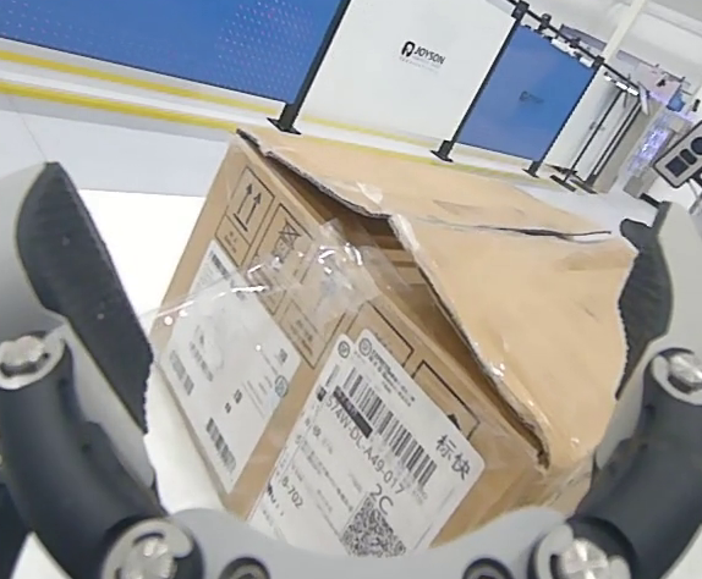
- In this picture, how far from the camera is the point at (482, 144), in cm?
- Around 395.1cm.
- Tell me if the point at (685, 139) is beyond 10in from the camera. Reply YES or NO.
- YES.
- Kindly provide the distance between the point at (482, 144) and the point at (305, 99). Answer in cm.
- Around 157.6cm.
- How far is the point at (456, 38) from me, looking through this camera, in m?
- Around 3.130m.
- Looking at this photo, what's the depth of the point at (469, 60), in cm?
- Around 330.8cm.
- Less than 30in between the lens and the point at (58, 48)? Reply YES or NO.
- NO.
